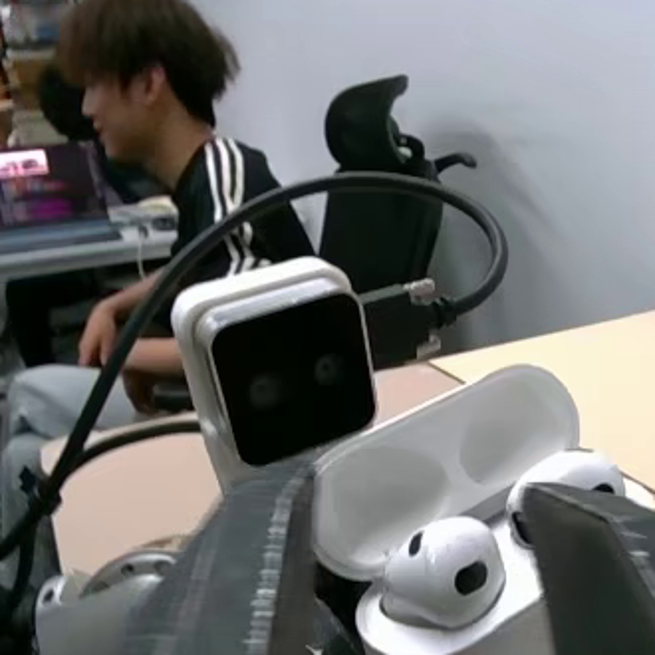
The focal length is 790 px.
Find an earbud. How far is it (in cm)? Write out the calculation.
Position in the image: (445, 576)
Endpoints: (386, 566), (505, 577)
Size in the image = √((505 − 386)² + (577 − 566)²) = 120 px
True size ≈ 2.6 cm
Depth = focal length × true size ÷ size in the image = 790 × 2.6 ÷ 120 = 17.1 cm
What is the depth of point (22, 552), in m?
0.272
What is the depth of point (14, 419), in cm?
125.2
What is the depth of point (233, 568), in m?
0.068
